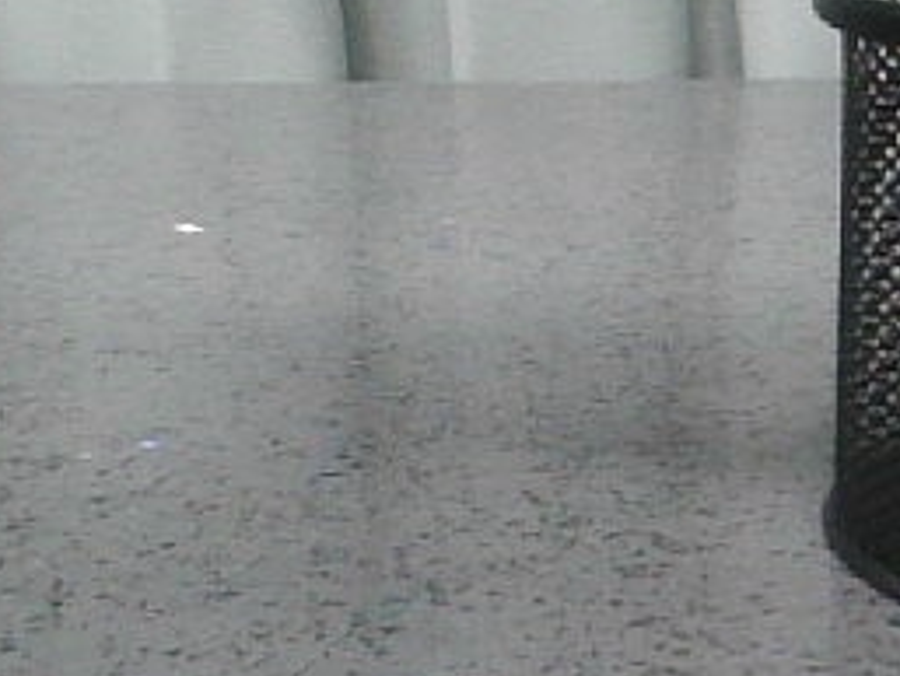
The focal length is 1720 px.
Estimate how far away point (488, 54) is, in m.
0.671
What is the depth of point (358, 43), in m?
0.711
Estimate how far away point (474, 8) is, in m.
0.662
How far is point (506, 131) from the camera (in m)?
0.680
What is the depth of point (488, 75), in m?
0.673
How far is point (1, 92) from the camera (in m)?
0.712
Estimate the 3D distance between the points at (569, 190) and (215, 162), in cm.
14.0
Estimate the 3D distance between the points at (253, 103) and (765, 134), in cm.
20.1
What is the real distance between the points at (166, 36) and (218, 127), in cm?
3.9
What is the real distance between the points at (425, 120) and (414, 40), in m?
0.033
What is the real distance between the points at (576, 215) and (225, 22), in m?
0.153
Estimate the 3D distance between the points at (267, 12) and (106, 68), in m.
0.090
